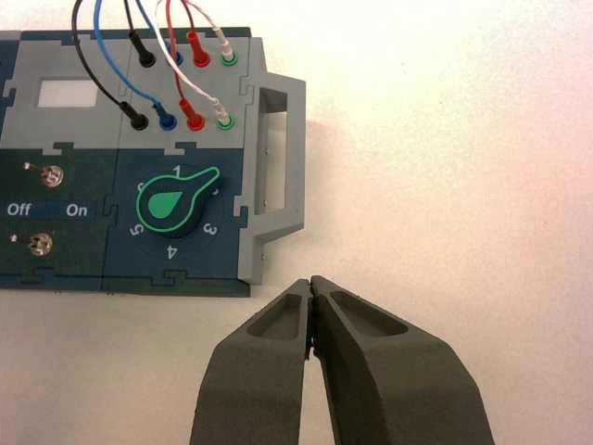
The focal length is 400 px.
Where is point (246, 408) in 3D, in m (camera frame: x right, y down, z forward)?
(-0.009, 0.033, 0.069)

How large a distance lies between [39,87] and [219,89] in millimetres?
151

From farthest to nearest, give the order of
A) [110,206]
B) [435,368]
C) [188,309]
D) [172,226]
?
1. [188,309]
2. [110,206]
3. [172,226]
4. [435,368]

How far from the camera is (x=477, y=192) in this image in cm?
35.9

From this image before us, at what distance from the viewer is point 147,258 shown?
28.3cm

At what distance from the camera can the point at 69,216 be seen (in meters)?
0.290

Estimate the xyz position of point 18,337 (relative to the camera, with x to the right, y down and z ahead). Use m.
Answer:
(-0.238, 0.099, 0.327)

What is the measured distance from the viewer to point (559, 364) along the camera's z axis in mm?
323

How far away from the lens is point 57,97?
12.40 inches

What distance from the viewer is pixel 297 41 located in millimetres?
402

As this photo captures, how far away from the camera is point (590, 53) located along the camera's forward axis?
0.395m

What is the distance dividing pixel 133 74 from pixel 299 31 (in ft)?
0.587

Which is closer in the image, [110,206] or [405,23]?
[110,206]

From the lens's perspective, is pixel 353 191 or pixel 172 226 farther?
pixel 353 191

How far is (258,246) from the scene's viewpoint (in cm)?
29.6

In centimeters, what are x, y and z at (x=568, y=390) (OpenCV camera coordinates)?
(21.7, 13.5, 31.9)

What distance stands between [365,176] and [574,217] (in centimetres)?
18.9

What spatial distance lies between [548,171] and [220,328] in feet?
1.073

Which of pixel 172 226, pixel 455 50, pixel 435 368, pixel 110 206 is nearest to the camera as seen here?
pixel 435 368

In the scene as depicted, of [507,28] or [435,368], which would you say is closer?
[435,368]

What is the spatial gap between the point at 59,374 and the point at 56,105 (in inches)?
8.76

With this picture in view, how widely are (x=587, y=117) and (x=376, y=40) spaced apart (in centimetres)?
21.3

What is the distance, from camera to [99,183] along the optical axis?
0.296 metres
